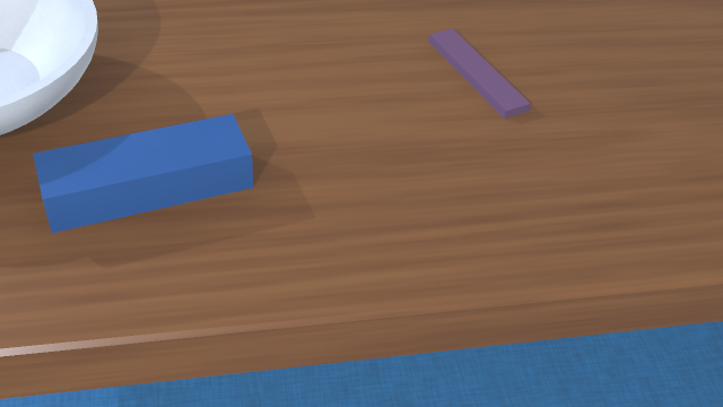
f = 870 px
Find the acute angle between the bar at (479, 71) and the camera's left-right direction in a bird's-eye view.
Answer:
approximately 62°
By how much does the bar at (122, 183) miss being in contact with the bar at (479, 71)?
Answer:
approximately 127 mm
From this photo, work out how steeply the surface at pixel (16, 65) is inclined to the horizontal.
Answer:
approximately 0°
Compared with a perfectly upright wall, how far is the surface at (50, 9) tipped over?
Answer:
approximately 37°
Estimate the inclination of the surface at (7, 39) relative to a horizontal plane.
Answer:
approximately 31°
